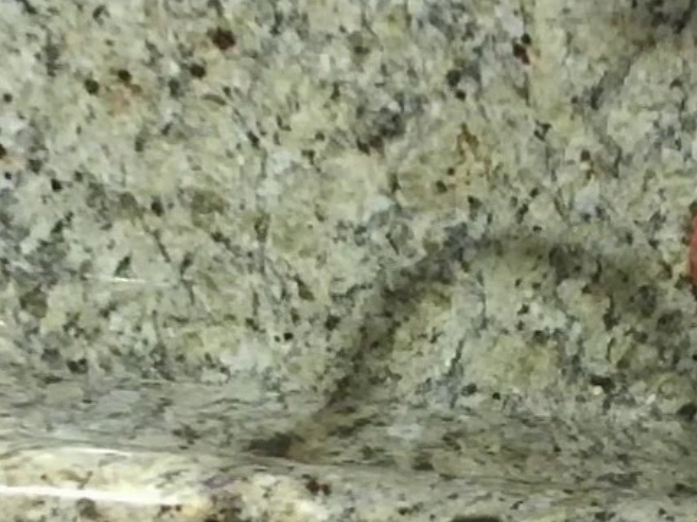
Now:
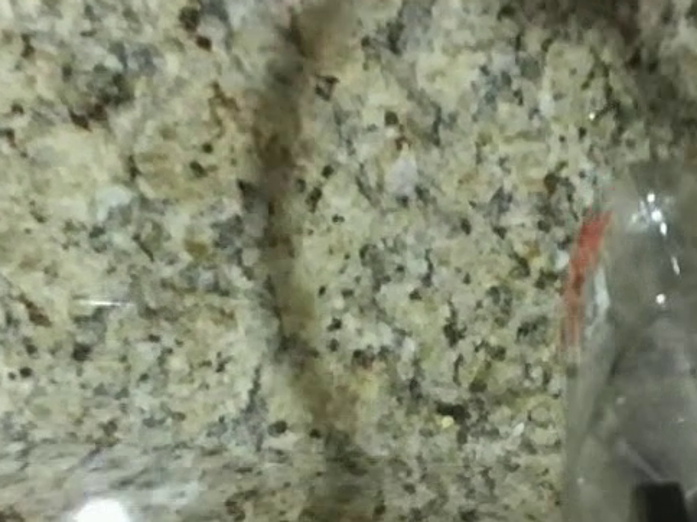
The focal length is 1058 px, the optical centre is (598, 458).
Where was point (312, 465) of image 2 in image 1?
[495, 418]
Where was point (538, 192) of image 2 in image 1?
[685, 215]
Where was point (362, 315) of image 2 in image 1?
[545, 303]
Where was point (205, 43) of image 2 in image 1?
[461, 95]
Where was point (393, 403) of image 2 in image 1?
[558, 373]
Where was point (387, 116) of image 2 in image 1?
[583, 153]
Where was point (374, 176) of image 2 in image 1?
[567, 197]
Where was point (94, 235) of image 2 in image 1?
[358, 232]
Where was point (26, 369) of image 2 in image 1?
[289, 334]
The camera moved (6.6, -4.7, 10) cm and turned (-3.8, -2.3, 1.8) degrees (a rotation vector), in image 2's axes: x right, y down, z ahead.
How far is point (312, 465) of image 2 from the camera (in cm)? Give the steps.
Match in image 1: (495, 418)
Lens distortion: small
With the camera's turn undone = (495, 418) rotated by (3.8, 2.3, -1.8) degrees = (535, 350)
Shift in x = 535 - 312 = 223 px
Pixels from centre = 535 - 598 = -63 px
Depth = (focal length * move right - pixels from centre * move ahead) / shift = (1058 * 6.6 - (-63) * 10) / 223 = (6982.8 - (-630)) / 223 = 7612.8 / 223 = 34.1 cm
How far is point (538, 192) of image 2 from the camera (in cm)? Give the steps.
Match in image 1: (685, 215)
Lens distortion: small
With the camera's turn undone = (685, 215) rotated by (3.8, 2.3, -1.8) degrees = (721, 135)
Shift in x = 721 - 538 = 183 px
Pixels from centre = 721 - 598 = 123 px
Depth = (focal length * move right - pixels from centre * move ahead) / shift = (1058 * 6.6 - 123 * 10) / 183 = (6982.8 - 1230) / 183 = 5752.8 / 183 = 31.4 cm
